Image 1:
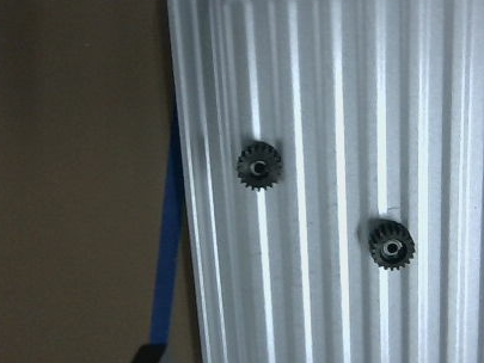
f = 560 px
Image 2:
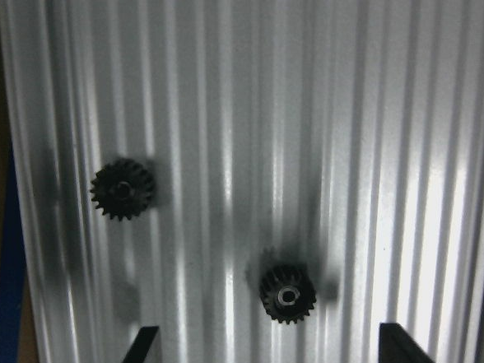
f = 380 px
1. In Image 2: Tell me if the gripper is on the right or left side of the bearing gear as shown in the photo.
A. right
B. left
A. right
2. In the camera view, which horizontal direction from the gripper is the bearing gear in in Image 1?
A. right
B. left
A. right
